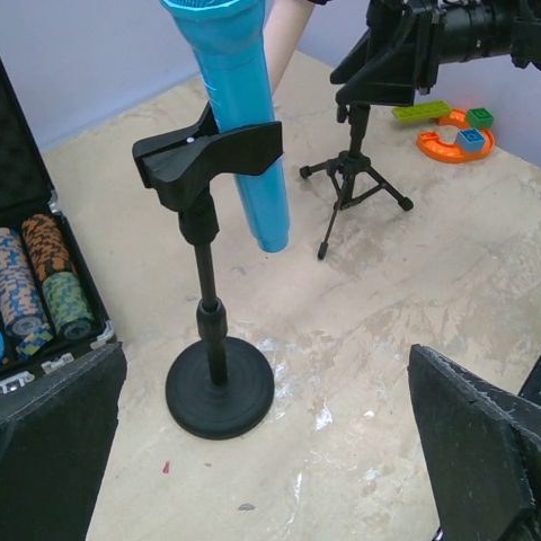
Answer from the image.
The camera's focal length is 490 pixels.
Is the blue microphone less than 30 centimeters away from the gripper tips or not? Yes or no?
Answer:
Yes
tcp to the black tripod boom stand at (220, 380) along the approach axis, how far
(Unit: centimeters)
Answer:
I'd say 15.8 centimeters.
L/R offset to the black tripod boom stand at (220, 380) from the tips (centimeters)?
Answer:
From here, 6.2 centimeters to the left.
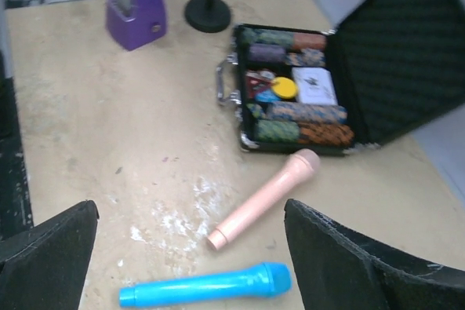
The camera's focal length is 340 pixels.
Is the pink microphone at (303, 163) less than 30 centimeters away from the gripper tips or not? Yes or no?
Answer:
No
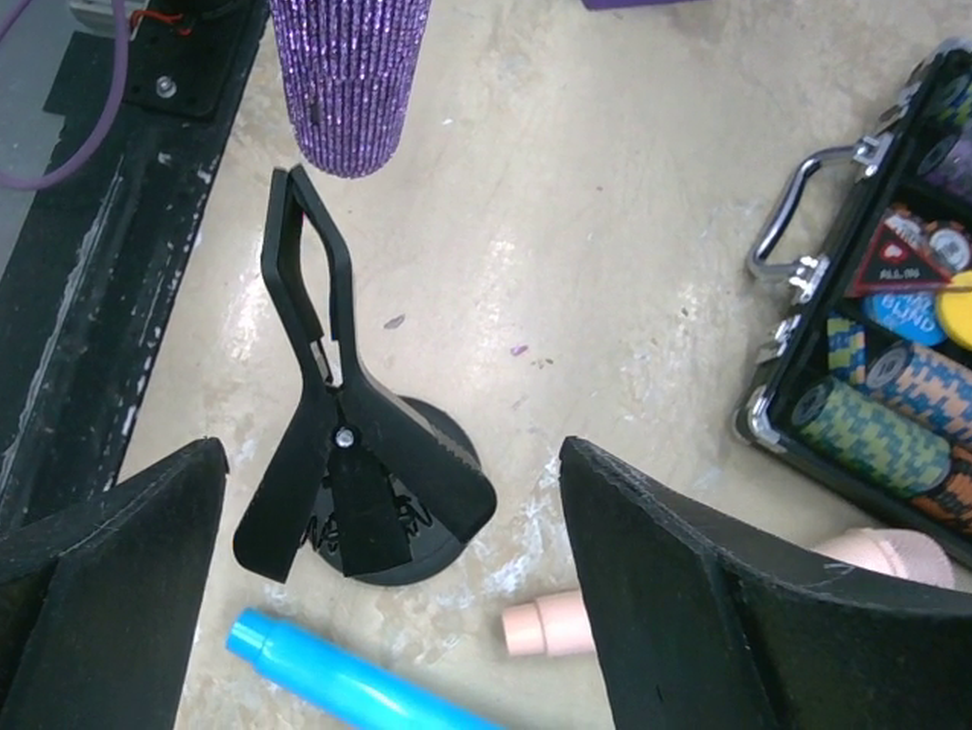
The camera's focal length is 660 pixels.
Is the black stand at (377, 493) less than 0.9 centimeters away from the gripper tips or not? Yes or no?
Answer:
No
